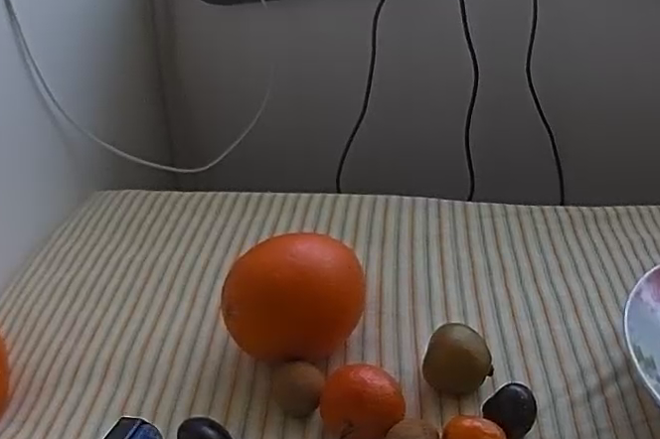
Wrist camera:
Would moving the green-brown fruit located at (456,367) left or right bring it to the horizontal centre of the image?
Answer: Left.
Is the green-brown fruit located at (456,367) too wide to fit in the gripper, which opens to 0.02 m? Yes or no?
Answer: Yes.
